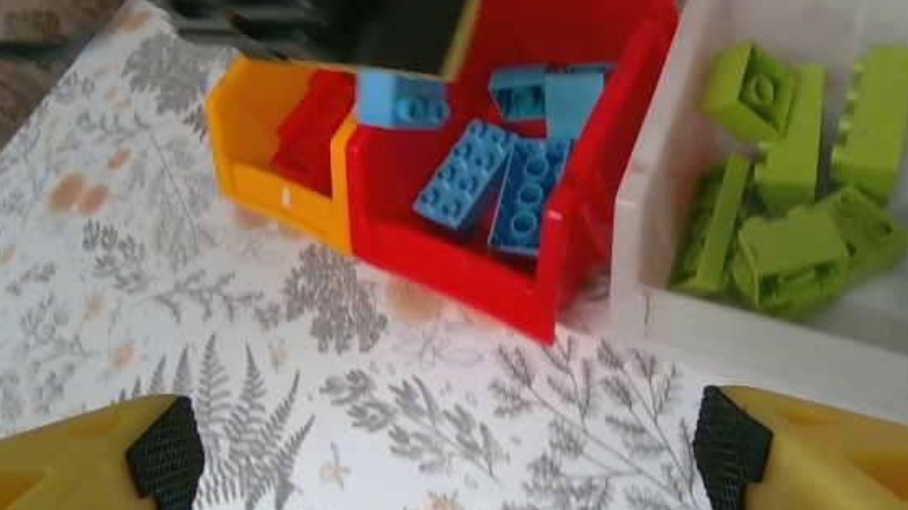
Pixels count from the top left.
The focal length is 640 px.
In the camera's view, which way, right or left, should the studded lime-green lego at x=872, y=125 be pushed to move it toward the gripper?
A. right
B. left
B
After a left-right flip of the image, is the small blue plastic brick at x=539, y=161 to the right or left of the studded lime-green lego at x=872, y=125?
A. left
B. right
B
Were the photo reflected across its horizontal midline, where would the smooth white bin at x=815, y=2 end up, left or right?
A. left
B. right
B
